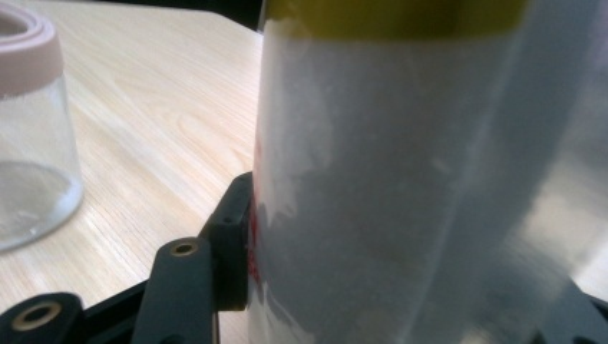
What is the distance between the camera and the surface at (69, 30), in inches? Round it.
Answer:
About 15 in from the camera.
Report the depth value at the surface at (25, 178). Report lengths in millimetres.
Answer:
The surface at (25, 178) sits about 135 mm away.
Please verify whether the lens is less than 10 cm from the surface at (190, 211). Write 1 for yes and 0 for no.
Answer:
0
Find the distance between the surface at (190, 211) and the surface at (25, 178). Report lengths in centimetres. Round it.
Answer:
It's about 8 cm.
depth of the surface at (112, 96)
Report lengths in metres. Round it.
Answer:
It's about 0.28 m away.
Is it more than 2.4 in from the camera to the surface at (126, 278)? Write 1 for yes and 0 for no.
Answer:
1
